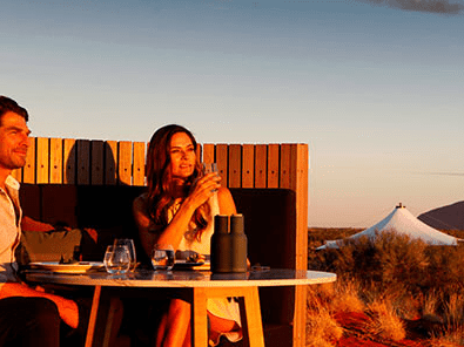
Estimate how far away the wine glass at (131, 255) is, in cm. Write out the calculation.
Edge pixels: (118, 238), (134, 268)
Actual span across the line of sight: about 14.2 cm
Span in pixels = sqrt((134 - 118)^2 + (268 - 238)^2) = 34 px
Focal length: about 810 px
Depth = focal length * actual span / span in pixels = 810 * 14.2 / 34 = 338.3 cm
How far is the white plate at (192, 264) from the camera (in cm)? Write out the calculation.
Edge pixels: (174, 265), (210, 265)
Actual span across the line of sight: about 16.5 cm
Span in pixels = 210 - 174 = 36 px
Depth = focal length * actual span / span in pixels = 810 * 16.5 / 36 = 371.2 cm
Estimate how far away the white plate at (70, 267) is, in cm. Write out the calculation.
Edge pixels: (29, 267), (103, 267)
Actual span across the line of sight: about 31.7 cm
Span in pixels = 103 - 29 = 74 px
Depth = focal length * actual span / span in pixels = 810 * 31.7 / 74 = 347.0 cm
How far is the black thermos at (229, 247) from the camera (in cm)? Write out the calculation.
Edge pixels: (228, 215), (229, 273)
Actual span across the line of sight: about 25.0 cm
Span in pixels = sqrt((229 - 228)^2 + (273 - 215)^2) = 58 px
Depth = focal length * actual span / span in pixels = 810 * 25.0 / 58 = 349.1 cm
